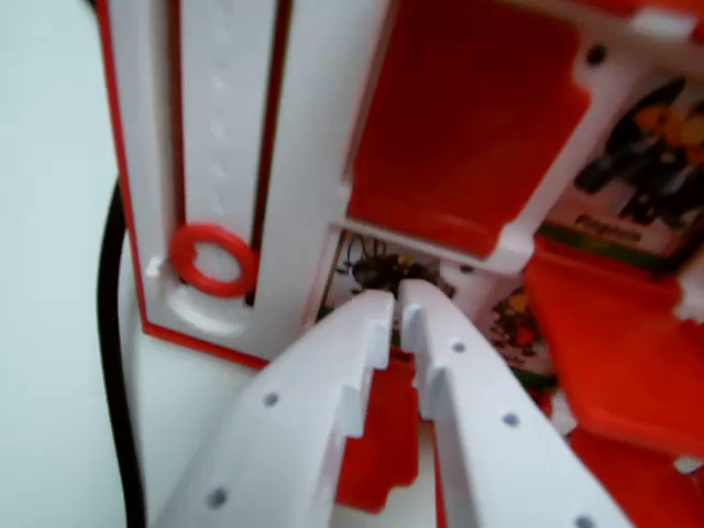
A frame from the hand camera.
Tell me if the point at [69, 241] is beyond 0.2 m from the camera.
No.
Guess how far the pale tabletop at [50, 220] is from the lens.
0.111 m.
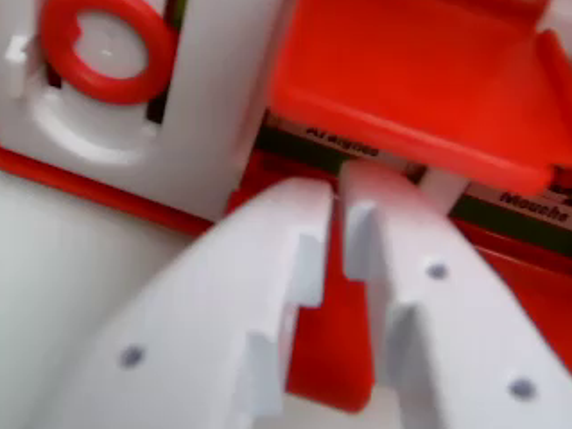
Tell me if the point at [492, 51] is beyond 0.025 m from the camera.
Yes.
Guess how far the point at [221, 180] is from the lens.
0.097 m.
